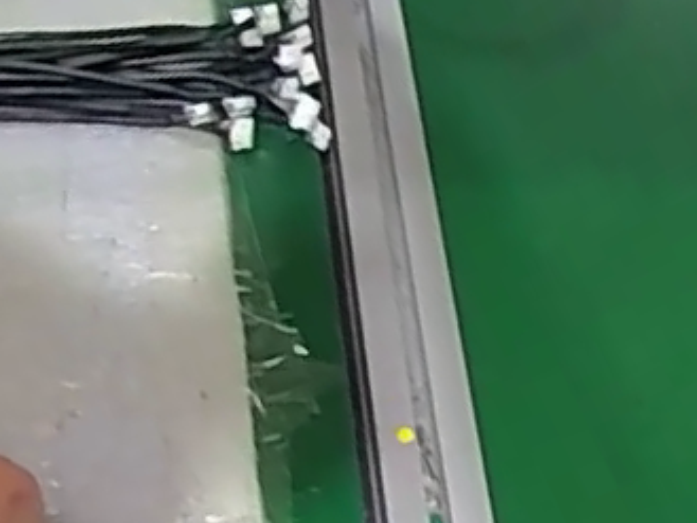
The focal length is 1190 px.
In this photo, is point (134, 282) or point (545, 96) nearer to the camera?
point (134, 282)

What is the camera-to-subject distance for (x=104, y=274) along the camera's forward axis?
481 millimetres

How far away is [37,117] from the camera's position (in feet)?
1.73

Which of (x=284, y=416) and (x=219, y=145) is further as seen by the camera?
(x=219, y=145)

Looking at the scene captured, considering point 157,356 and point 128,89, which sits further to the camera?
point 128,89

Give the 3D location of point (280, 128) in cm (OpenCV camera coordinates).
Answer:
(-3.0, -5.9, 53.6)

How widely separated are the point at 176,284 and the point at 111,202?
0.05 metres

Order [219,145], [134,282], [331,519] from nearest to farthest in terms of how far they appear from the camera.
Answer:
[331,519], [134,282], [219,145]

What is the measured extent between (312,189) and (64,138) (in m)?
0.11

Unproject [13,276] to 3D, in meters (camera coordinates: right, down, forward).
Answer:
(-0.135, 0.006, 0.474)

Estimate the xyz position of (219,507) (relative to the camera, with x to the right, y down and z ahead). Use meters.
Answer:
(-0.047, 0.089, 0.426)

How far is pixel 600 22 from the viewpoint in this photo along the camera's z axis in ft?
1.88

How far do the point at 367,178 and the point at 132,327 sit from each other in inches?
5.26

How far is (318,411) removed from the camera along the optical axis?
0.47 meters

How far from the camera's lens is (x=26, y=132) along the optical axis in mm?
524

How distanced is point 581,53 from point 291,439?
0.23m

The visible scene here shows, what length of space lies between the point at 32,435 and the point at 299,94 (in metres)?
0.20

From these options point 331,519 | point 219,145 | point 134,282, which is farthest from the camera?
point 219,145

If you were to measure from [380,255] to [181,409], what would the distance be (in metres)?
0.12

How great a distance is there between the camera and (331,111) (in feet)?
1.81

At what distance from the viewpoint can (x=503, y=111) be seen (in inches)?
22.00

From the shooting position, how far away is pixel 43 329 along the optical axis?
46.2 centimetres

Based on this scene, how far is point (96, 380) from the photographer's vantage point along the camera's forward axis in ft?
1.48
